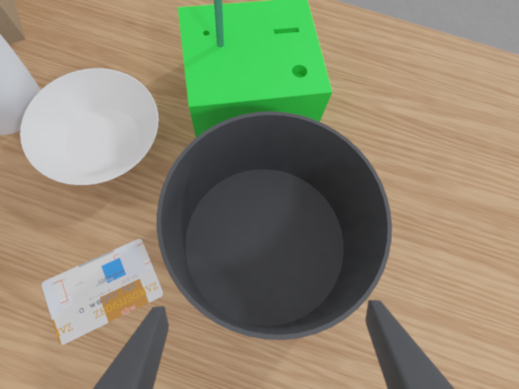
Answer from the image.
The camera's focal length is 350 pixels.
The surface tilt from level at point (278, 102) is 90 deg.
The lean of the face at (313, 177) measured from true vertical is 4 deg.
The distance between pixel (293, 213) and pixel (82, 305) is 191mm.
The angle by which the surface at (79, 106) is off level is 49 deg.
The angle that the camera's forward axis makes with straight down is 20 deg.
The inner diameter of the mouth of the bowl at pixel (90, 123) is 114mm.
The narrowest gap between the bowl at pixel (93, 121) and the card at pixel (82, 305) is 56mm.
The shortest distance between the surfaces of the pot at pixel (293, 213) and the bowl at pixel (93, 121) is 51mm.
